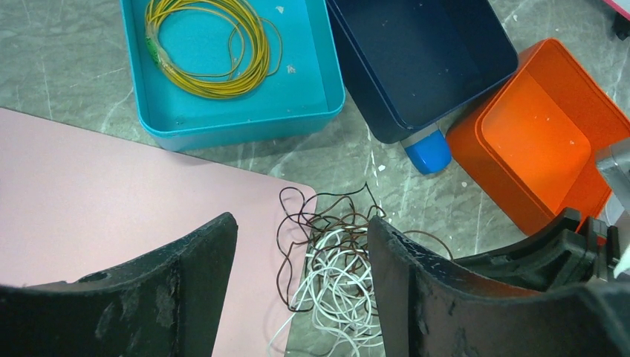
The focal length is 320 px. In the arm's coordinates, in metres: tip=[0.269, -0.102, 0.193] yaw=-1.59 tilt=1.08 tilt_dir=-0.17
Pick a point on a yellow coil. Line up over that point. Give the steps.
Yellow coil: at (235, 16)
Where the gripper would land: (259, 228)
Error right in the picture ~ -0.035 m
Error up in the picture ~ 0.222 m
Picture right, in the arm's axes = (cos(yaw), sin(yaw)) = (cos(-1.59), sin(-1.59)) = (-0.019, -1.000)
Picture up, in the arm's axes = (-sin(yaw), cos(yaw)) = (1.000, -0.019)
Move = error right * picture right + error up * picture up = -0.035 * (-0.019, -1.000) + 0.222 * (1.000, -0.019) = (0.223, 0.031) m
Target = tip + move = (0.269, -0.102) + (0.223, 0.031) = (0.492, -0.071) m
Length of the move = sqrt(0.223**2 + 0.031**2) = 0.225 m
Already lined up (within 0.02 m)? 0.225 >= 0.02, so no
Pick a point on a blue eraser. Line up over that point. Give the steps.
Blue eraser: at (429, 152)
Where the gripper would land: (259, 228)
Error right in the picture ~ 0.185 m
Error up in the picture ~ 0.088 m
Picture right, in the arm's axes = (cos(yaw), sin(yaw)) = (cos(-1.59), sin(-1.59)) = (-0.019, -1.000)
Picture up, in the arm's axes = (-sin(yaw), cos(yaw)) = (1.000, -0.019)
Move = error right * picture right + error up * picture up = 0.185 * (-0.019, -1.000) + 0.088 * (1.000, -0.019) = (0.084, -0.187) m
Target = tip + move = (0.269, -0.102) + (0.084, -0.187) = (0.353, -0.289) m
Length of the move = sqrt(0.084**2 + (-0.187)**2) = 0.205 m
Already lined up (within 0.02 m)? 0.205 >= 0.02, so no
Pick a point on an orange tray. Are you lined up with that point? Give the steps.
Orange tray: at (526, 143)
Where the gripper would land: (259, 228)
Error right in the picture ~ 0.350 m
Error up in the picture ~ 0.117 m
Picture right, in the arm's axes = (cos(yaw), sin(yaw)) = (cos(-1.59), sin(-1.59)) = (-0.019, -1.000)
Picture up, in the arm's axes = (-sin(yaw), cos(yaw)) = (1.000, -0.019)
Move = error right * picture right + error up * picture up = 0.350 * (-0.019, -1.000) + 0.117 * (1.000, -0.019) = (0.110, -0.352) m
Target = tip + move = (0.269, -0.102) + (0.110, -0.352) = (0.379, -0.454) m
Length of the move = sqrt(0.110**2 + (-0.352)**2) = 0.369 m
Lined up (within 0.02 m)? 0.369 >= 0.02, so no
